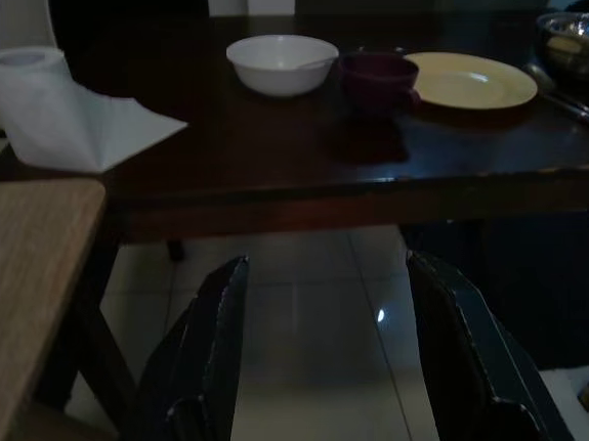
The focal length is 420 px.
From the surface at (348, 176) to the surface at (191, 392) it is 360 mm.
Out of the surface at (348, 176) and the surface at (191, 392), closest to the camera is the surface at (191, 392).
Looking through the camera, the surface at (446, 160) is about 435 mm away.
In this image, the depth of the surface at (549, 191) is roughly 432 mm.
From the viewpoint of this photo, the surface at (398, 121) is 503 mm away.
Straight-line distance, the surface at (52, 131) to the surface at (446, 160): 389 mm.
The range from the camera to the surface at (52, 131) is 391 mm.
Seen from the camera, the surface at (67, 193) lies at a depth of 349 mm.
